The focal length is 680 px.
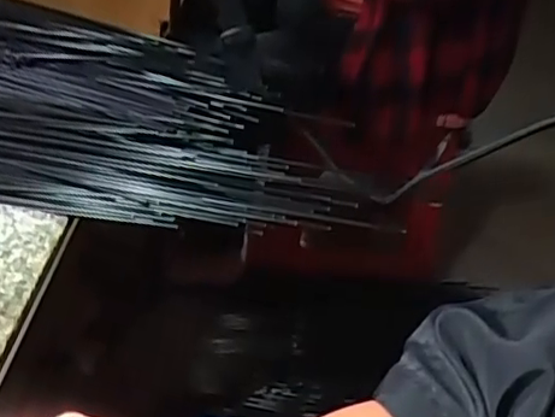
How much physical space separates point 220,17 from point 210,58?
4.7 cm

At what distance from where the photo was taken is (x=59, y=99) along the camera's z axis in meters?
0.557

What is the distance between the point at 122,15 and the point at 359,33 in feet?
1.975

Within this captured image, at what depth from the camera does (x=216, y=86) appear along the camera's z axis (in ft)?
2.022

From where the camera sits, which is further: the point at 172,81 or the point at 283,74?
the point at 283,74

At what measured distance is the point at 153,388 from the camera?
1.170 metres

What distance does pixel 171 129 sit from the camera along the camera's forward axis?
535mm

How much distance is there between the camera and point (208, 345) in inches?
47.80

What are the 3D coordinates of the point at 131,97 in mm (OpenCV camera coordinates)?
(-123, -94, 570)

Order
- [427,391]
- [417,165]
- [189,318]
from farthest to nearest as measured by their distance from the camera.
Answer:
[417,165], [189,318], [427,391]

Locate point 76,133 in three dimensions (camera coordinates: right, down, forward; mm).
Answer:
(-161, -61, 536)

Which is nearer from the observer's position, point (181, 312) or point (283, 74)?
point (283, 74)

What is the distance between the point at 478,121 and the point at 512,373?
115.3 cm

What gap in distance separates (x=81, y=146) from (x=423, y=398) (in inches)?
13.17

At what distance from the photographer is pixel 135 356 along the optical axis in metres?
1.156

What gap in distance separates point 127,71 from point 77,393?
684mm

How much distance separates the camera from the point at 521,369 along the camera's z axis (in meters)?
0.301

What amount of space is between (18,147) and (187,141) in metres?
0.136

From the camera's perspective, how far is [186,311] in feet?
3.920

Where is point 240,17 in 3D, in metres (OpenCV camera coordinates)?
(-0.038, -0.188, 0.682)

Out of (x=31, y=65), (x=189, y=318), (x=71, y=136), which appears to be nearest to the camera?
(x=71, y=136)

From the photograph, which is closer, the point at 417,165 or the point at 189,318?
the point at 189,318

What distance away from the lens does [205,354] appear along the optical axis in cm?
121.7
